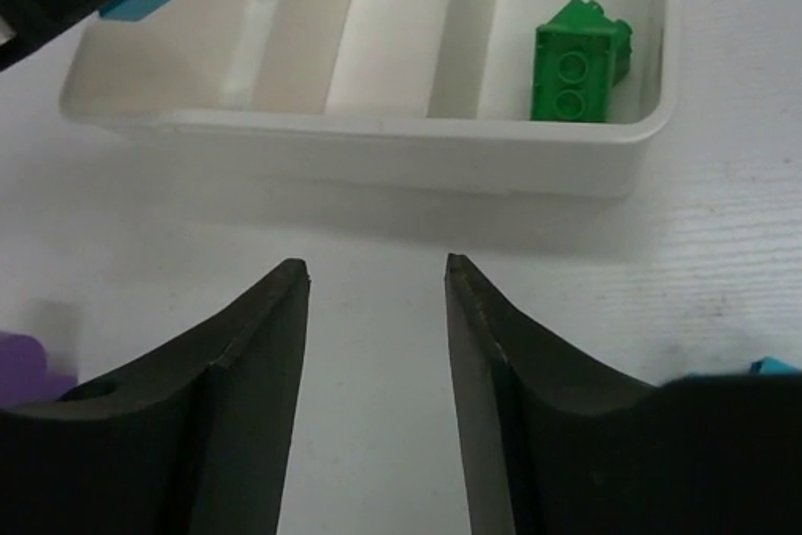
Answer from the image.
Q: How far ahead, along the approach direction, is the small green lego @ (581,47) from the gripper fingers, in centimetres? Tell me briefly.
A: Looks like 12.4 cm.
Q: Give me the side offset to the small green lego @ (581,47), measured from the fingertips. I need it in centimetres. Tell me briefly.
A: About 8.0 cm to the right, I think.
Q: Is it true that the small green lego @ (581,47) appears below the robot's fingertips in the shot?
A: No.
